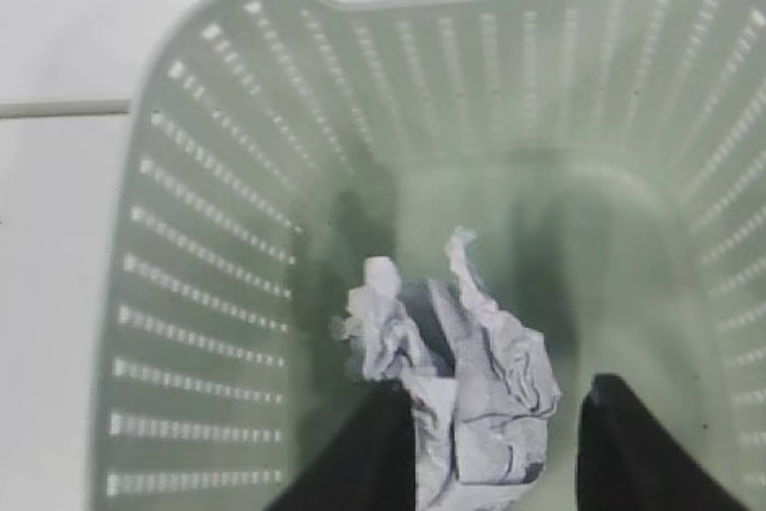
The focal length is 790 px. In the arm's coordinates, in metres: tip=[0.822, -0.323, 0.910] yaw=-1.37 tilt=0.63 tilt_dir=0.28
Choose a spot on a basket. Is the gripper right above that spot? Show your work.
Basket: at (627, 125)
Spot straight below the gripper: (499, 400)
Gap right in the image ≈ 0.038 m
Gap up in the image ≈ 0.080 m
Image right, in the arm's axes = (cos(yaw), sin(yaw)) = (cos(-1.37), sin(-1.37)) = (0.199, -0.980)
Image up, in the arm's axes = (-sin(yaw), cos(yaw)) = (0.980, 0.199)
Move = gap right * image right + gap up * image up = 0.038 * (0.199, -0.980) + 0.080 * (0.980, 0.199) = (0.086, -0.021) m
New position = tip + move = (0.822, -0.323) + (0.086, -0.021) = (0.908, -0.344) m
Distance to move = sqrt(0.086^2 + (-0.021)^2) = 0.089 m
Lined up (within 0.02 m)? 0.089 >= 0.02, so no
